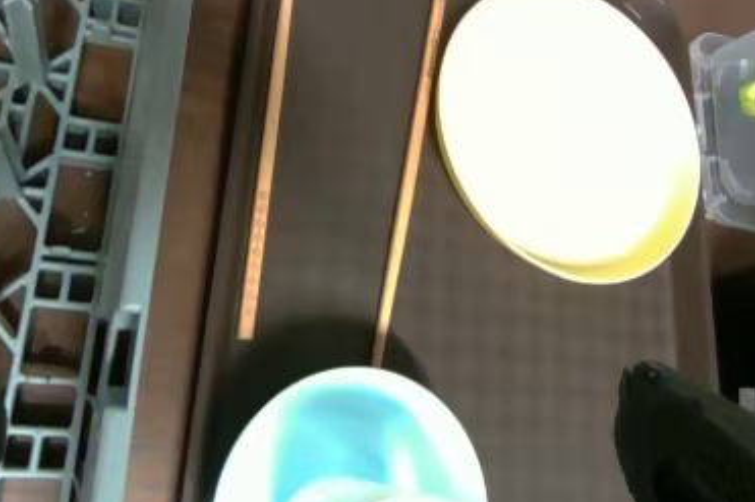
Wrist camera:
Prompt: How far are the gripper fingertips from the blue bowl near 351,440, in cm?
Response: The blue bowl near 351,440 is 23.6 centimeters away.

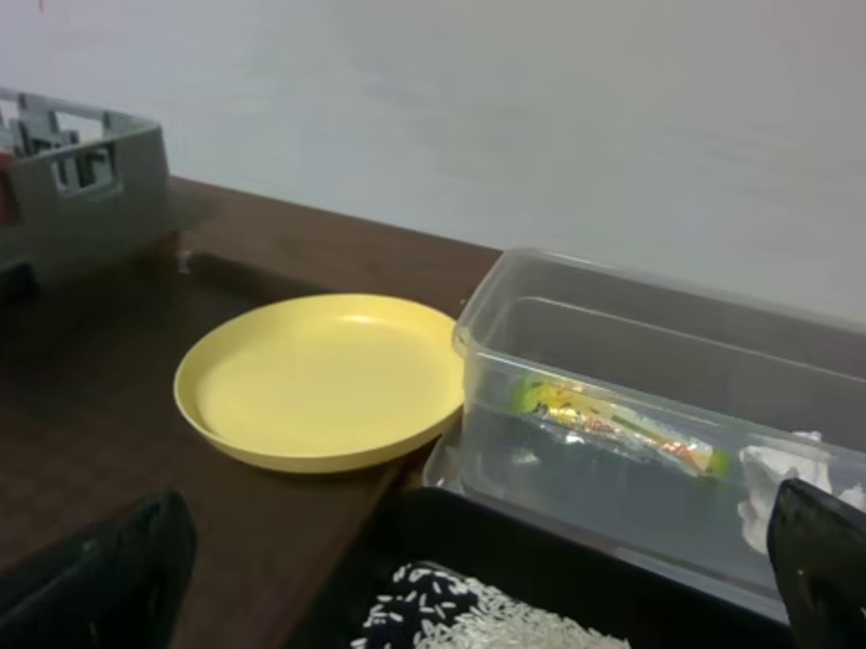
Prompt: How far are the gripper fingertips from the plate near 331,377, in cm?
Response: The plate near 331,377 is 31.3 centimeters away.

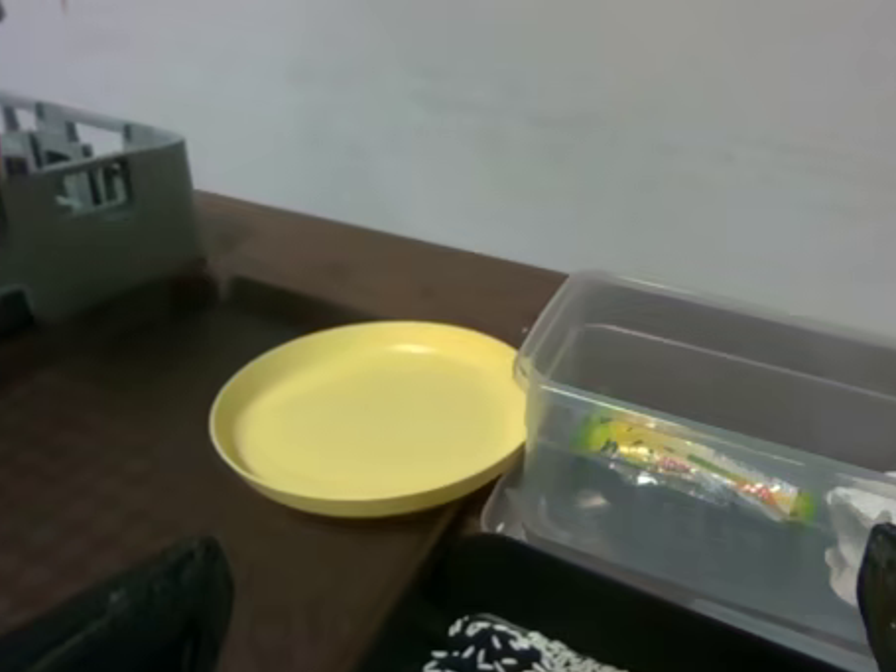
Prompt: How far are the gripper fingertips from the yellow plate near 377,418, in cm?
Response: The yellow plate near 377,418 is 30.8 centimeters away.

